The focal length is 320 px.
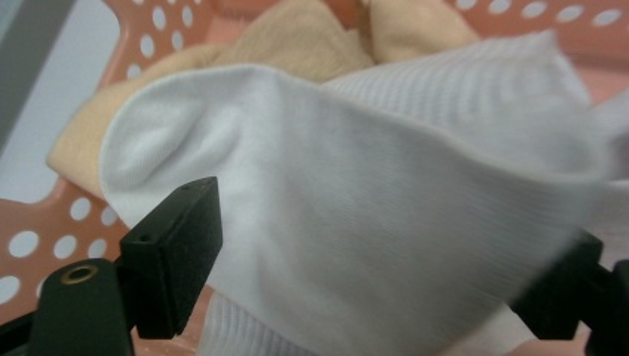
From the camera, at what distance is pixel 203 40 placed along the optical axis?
180 millimetres

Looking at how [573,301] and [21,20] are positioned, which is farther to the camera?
[21,20]

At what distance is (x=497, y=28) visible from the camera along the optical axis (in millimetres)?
159

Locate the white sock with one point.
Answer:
(386, 184)

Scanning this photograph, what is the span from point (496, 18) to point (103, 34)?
0.177 m

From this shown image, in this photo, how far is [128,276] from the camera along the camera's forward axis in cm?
6.5

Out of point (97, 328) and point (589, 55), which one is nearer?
point (97, 328)

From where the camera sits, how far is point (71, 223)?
0.122 m

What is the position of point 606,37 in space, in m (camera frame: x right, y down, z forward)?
(0.137, -0.066, 0.150)

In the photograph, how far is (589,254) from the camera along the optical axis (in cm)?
6.9

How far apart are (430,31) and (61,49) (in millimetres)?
145

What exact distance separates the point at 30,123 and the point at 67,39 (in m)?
0.036

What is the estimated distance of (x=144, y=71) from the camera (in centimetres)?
13.2

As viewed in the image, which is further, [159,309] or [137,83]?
[137,83]

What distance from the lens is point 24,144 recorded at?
0.346ft

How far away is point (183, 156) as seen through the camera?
3.97 inches

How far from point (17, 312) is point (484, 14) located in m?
0.226

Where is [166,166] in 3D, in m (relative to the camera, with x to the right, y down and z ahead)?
(-0.045, -0.004, 0.099)
